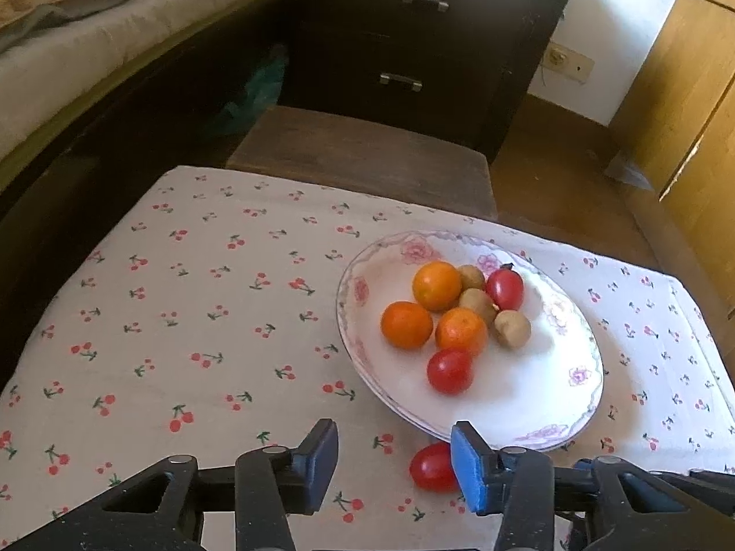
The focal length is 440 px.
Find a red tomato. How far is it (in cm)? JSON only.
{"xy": [451, 366], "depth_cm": 25.5}
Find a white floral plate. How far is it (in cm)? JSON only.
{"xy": [535, 398], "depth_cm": 28.1}
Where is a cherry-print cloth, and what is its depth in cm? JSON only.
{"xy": [194, 334], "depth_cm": 25.1}
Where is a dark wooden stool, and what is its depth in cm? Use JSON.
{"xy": [293, 144], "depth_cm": 42.4}
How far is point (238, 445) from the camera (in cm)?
21.6
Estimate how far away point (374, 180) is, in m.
0.416
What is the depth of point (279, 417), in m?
0.234
